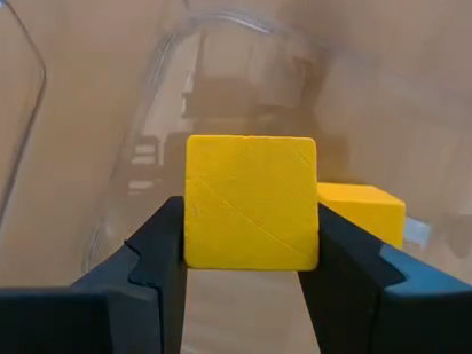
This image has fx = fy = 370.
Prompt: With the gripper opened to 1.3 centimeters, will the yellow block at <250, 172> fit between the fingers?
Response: no

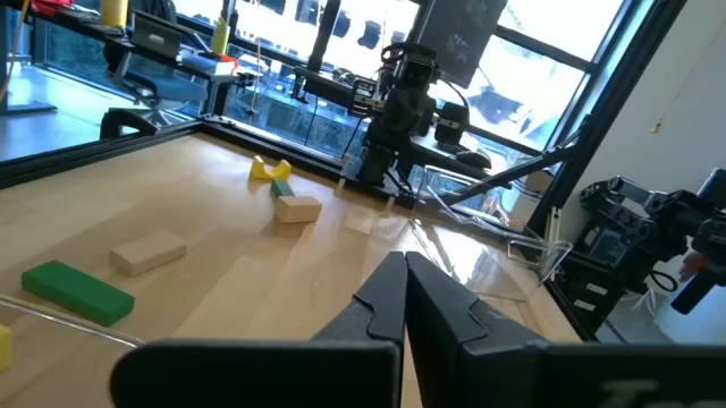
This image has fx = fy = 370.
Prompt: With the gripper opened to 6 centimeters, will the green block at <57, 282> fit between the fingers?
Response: yes

